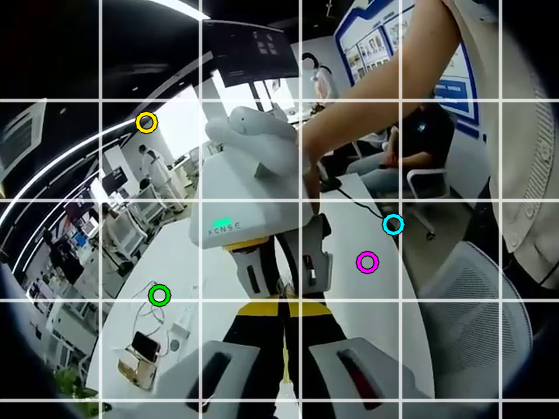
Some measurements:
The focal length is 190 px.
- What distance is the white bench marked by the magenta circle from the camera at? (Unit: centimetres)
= 40
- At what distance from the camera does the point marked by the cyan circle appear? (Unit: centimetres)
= 134
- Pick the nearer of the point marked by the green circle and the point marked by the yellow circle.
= point marked by the green circle
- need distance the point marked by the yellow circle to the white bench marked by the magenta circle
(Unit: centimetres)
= 663
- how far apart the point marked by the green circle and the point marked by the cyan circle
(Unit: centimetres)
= 162
